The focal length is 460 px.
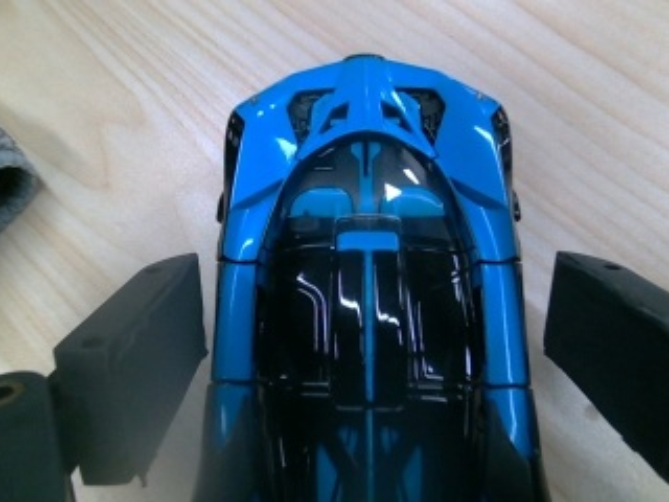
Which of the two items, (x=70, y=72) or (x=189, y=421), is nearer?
(x=189, y=421)

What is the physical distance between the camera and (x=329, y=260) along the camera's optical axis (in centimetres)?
8.5

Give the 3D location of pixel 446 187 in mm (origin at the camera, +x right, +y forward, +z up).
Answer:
(25, 100, 14)

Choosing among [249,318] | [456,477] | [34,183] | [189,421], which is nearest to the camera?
[456,477]

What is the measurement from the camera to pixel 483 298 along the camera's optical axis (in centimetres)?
9.0

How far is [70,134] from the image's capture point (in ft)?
0.459

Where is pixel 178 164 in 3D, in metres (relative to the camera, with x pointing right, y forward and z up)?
(-0.046, 0.134, 0.026)

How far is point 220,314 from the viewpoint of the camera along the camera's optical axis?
0.272 ft

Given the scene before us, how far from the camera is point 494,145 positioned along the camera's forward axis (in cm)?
10.1

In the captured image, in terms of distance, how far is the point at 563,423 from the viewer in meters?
0.104

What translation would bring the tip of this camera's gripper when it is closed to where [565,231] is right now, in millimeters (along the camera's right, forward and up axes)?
(52, 7, 12)

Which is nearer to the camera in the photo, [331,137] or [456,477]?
[456,477]

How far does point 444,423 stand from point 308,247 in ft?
0.123

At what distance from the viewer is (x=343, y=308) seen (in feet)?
0.235

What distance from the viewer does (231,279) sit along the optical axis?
9.1 centimetres

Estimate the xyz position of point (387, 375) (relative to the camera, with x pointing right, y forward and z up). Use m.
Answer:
(0.008, 0.069, -0.019)

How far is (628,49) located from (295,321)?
13.6 cm

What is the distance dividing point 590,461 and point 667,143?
0.292 feet

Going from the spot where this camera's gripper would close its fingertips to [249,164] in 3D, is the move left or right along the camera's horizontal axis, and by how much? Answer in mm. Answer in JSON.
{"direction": "left", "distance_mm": 28}

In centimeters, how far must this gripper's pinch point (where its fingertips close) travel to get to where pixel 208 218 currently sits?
4.9

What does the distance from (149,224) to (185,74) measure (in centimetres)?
5.3

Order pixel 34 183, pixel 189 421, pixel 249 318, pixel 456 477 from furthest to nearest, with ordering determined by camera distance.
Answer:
pixel 34 183 > pixel 189 421 > pixel 249 318 > pixel 456 477

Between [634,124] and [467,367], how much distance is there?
0.098 meters

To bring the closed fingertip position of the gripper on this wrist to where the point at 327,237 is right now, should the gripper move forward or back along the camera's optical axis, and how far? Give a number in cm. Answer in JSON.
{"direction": "back", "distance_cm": 2.4}

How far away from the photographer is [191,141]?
13.6 centimetres

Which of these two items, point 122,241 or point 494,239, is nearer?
point 494,239
